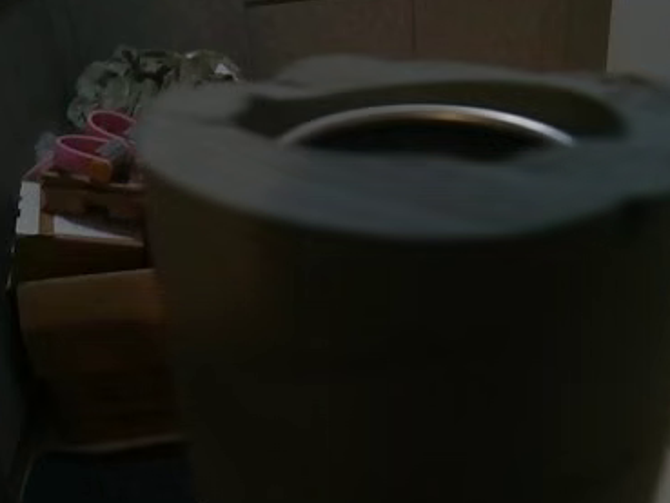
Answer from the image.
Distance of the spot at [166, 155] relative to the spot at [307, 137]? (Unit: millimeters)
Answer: Approximately 26 millimetres.
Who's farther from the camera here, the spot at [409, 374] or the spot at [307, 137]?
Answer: The spot at [307, 137].
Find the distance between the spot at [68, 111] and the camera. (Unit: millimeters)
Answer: Approximately 1558 millimetres.
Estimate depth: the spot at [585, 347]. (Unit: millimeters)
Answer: Approximately 71 millimetres.
